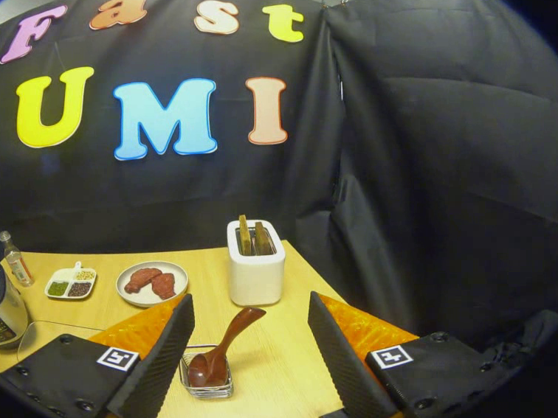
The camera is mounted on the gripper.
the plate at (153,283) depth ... 534 millimetres
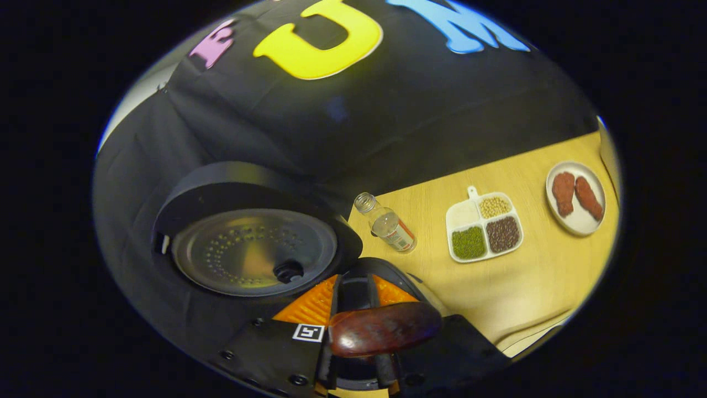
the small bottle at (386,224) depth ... 334 millimetres
